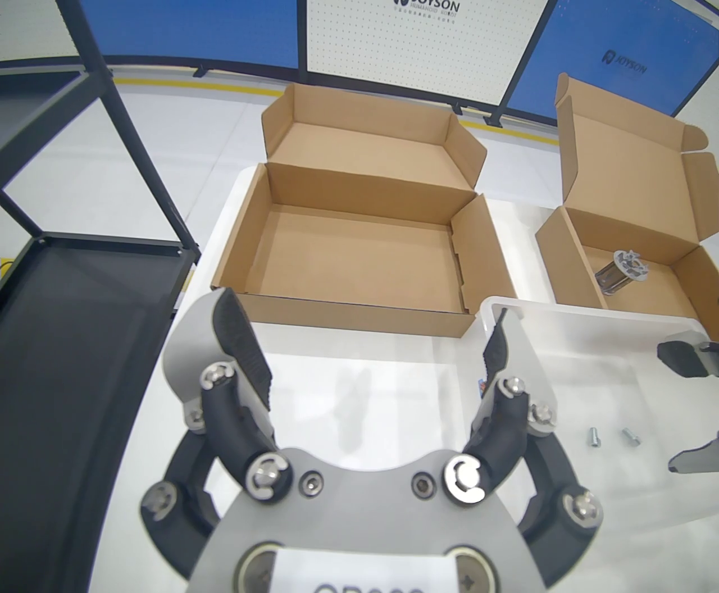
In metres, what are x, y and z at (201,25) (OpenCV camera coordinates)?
(-0.909, -1.602, 1.432)

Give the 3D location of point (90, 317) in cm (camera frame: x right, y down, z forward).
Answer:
(-49.4, 3.5, 47.2)

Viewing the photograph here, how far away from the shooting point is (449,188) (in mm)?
389

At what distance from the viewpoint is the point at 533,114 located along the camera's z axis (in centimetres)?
176.2

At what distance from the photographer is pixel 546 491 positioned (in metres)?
0.070

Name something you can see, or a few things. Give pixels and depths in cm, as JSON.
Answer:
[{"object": "tray", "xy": [589, 360], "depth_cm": 34.5}, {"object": "black metal rack", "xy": [84, 292], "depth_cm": 49.7}]

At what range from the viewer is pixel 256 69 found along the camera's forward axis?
1.640 meters

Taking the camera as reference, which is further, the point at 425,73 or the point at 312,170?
the point at 425,73

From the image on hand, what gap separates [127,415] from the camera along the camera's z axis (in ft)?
1.305

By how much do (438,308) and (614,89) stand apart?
8.017 feet

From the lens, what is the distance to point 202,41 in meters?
1.504

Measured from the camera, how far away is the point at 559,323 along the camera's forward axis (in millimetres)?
288

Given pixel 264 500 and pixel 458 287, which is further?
pixel 458 287

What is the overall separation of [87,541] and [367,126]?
0.773 m

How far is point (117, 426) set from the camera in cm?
38.8

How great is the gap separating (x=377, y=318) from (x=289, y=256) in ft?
0.527

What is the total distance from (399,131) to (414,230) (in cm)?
22.8

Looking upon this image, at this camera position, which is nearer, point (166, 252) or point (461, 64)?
point (166, 252)
